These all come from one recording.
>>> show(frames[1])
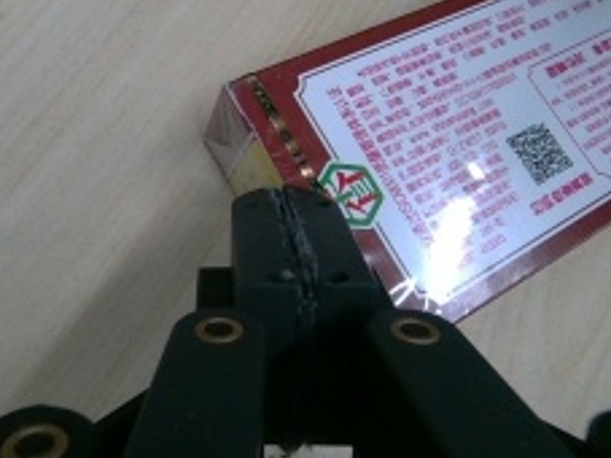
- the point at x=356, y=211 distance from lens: 110 millimeters
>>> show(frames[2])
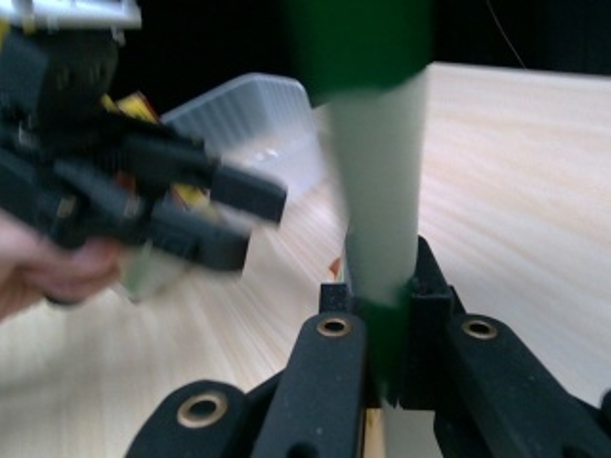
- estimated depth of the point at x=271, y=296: 303 millimeters
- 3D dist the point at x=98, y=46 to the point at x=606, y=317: 282 millimeters
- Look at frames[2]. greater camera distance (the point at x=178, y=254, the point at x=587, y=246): the point at x=587, y=246
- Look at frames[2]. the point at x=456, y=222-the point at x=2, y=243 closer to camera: the point at x=2, y=243
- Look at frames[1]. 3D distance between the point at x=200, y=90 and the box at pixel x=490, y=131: 64 millimeters
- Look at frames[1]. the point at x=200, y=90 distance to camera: 134 millimeters
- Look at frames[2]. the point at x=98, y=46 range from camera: 208 millimeters
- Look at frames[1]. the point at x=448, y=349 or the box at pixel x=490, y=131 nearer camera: the point at x=448, y=349
